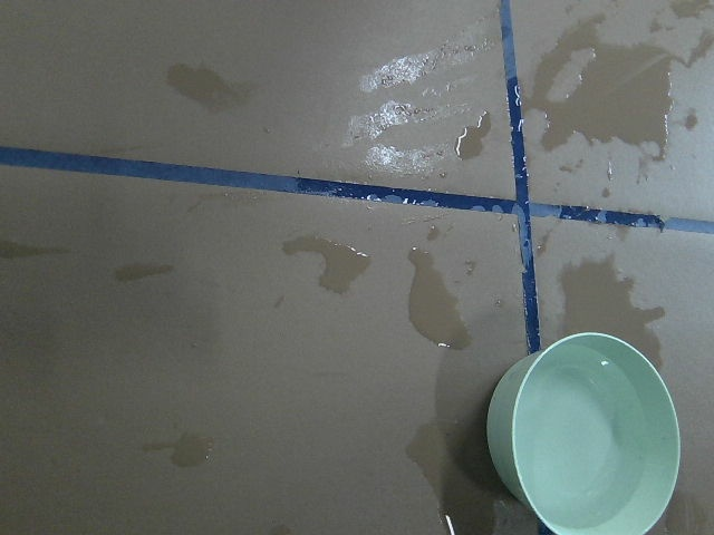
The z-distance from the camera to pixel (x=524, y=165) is 370 mm.
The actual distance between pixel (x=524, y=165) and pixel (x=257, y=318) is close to 218 mm.
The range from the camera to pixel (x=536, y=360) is 291 mm.
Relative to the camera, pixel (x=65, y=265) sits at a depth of 266 mm.
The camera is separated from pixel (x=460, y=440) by 317 mm.
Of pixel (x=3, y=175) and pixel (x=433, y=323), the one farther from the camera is pixel (x=433, y=323).
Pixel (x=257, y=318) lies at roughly 292 mm from the camera.
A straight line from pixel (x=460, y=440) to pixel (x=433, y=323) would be 73 mm long.
